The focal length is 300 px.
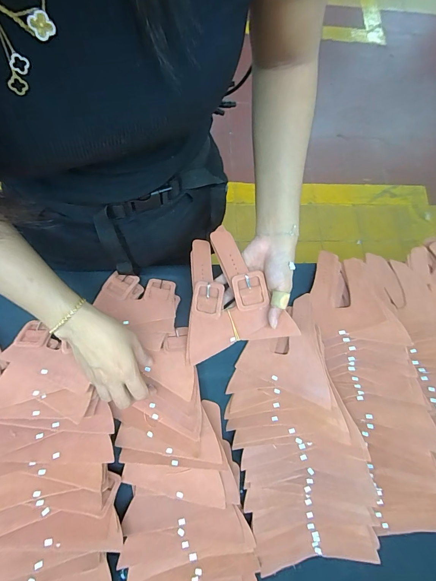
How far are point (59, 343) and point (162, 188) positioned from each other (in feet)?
0.95

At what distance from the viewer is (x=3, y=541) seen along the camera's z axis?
1.160 feet

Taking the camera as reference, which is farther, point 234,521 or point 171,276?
point 171,276

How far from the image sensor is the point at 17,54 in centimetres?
16.4

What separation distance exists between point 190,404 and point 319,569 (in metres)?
0.31

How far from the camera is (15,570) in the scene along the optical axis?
352 mm

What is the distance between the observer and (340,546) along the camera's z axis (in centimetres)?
43.4

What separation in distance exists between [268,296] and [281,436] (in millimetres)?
201

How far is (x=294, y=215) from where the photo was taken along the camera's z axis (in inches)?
15.56

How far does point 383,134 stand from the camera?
174.8cm

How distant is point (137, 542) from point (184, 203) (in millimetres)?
448

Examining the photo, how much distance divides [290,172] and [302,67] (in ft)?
0.35

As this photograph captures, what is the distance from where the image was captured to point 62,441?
1.322 ft

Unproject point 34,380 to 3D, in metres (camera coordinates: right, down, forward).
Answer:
(-0.255, 0.126, 0.424)

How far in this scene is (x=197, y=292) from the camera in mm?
453

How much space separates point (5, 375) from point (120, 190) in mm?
316

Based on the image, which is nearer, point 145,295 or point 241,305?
point 241,305

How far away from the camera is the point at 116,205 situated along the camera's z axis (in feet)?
1.15

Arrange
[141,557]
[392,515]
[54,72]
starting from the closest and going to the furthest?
[54,72]
[141,557]
[392,515]

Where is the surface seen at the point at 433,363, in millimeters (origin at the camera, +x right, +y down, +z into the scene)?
(331, 113, 467)

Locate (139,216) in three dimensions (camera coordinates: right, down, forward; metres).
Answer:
(-0.099, -0.094, 0.383)

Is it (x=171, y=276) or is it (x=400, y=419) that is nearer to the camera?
(x=400, y=419)

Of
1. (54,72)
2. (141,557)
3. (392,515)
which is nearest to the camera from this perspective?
(54,72)
